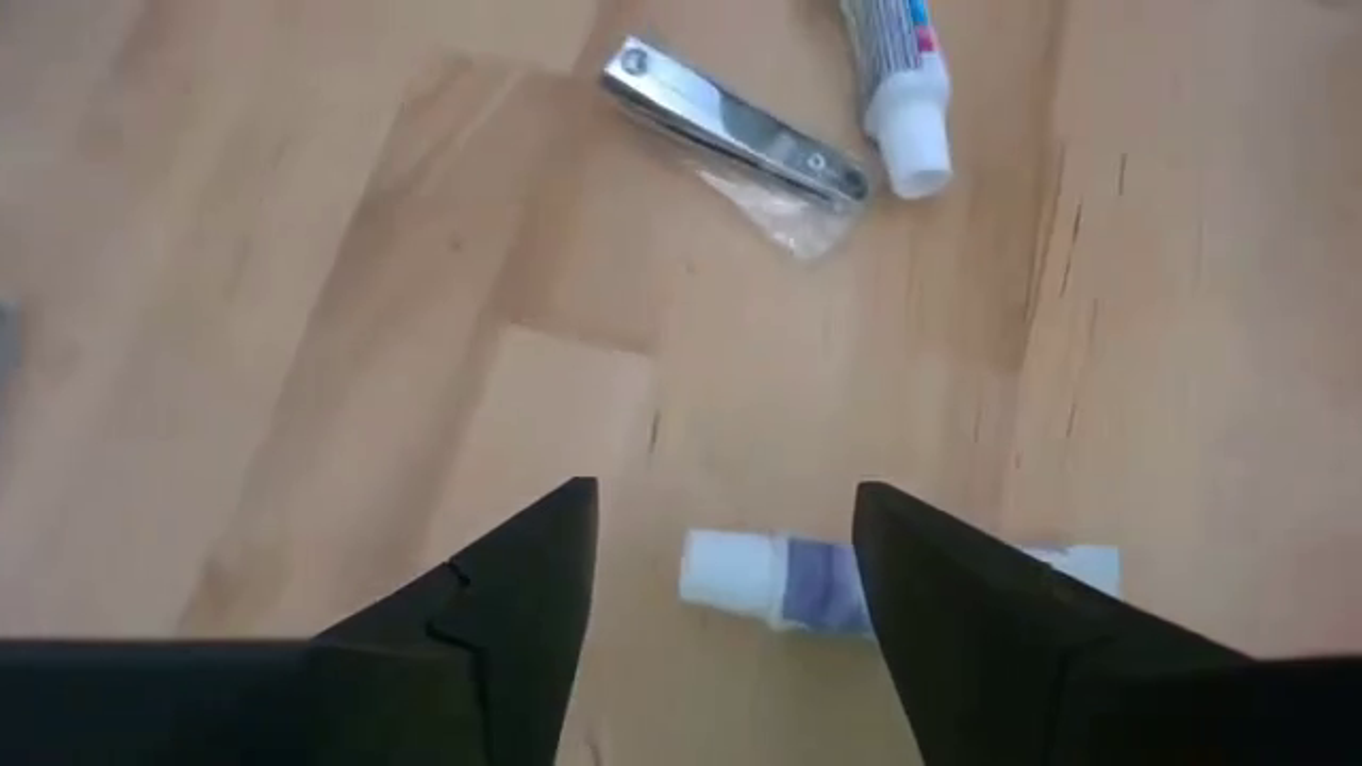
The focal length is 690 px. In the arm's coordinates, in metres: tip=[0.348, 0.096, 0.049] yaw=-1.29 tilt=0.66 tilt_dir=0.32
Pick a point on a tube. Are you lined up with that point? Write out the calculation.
Tube: pixel (820, 584)
Where the gripper would land if it went straight down: (731, 529)
Gap right in the image ≈ 0.018 m
Gap up in the image ≈ -0.011 m
Image right, in the arm's axes = (cos(yaw), sin(yaw)) = (cos(-1.29), sin(-1.29)) = (0.277, -0.961)
Image up, in the arm's axes = (-sin(yaw), cos(yaw)) = (0.961, 0.277)
Move = gap right × image right + gap up × image up = 0.018 × (0.277, -0.961) + (-0.011) × (0.961, 0.277) = (-0.006, -0.020) m
New position = tip + move = (0.348, 0.096) + (-0.006, -0.020) = (0.342, 0.076) m
Distance to move = √((-0.006)² + (-0.020)²) = 0.021 m
Lined up (within 0.02 m)? 0.021 ≥ 0.02, so no
